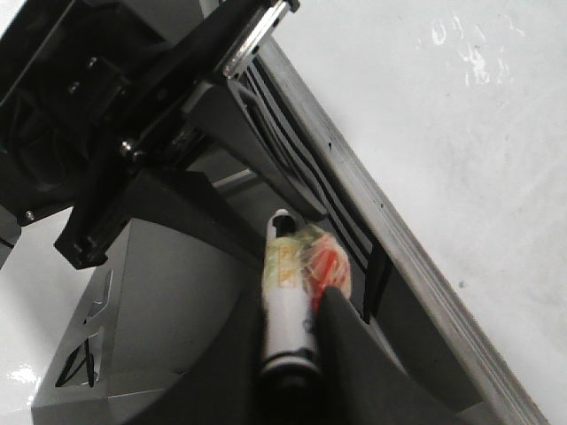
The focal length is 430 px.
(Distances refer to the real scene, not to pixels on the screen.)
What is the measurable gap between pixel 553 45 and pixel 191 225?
0.187 meters

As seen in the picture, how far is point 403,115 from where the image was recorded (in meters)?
0.264

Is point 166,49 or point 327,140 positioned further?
point 327,140

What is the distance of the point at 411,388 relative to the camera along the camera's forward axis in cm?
6.9

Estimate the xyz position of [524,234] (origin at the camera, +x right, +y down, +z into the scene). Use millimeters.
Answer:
(115, 15, 212)

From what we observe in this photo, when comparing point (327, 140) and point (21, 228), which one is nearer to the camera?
point (327, 140)

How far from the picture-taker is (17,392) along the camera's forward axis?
424mm

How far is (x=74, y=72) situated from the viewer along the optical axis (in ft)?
0.576

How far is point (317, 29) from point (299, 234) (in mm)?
227

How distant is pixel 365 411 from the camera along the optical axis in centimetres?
6.2

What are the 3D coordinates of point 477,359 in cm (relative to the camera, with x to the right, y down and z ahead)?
(9.6, 7.9, 22.1)

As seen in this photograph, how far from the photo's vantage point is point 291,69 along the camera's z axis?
1.141 ft

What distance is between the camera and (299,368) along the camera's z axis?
0.254 ft

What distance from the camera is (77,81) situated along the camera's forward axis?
175 millimetres

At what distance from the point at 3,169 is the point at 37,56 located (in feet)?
0.453

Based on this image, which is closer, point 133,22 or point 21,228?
point 133,22

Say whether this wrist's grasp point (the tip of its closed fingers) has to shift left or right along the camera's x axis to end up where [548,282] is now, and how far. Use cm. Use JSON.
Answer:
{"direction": "right", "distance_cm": 12.1}

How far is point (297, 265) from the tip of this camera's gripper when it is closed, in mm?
16

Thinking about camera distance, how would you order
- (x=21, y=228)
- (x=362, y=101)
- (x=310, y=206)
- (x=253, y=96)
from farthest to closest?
(x=21, y=228) → (x=362, y=101) → (x=253, y=96) → (x=310, y=206)

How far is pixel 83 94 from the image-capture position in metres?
0.174

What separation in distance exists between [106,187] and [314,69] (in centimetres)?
19.8

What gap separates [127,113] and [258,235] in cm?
7.5

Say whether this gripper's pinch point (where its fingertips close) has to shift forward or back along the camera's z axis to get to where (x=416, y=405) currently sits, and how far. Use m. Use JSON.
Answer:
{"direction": "back", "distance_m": 0.053}

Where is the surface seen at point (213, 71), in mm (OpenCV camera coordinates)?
(-29, -53, 174)

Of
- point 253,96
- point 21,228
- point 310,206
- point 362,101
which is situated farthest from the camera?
point 21,228

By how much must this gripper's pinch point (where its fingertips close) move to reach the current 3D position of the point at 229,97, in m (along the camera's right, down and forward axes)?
(-0.023, -0.073, 0.051)

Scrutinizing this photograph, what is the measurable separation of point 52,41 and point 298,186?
0.111 meters
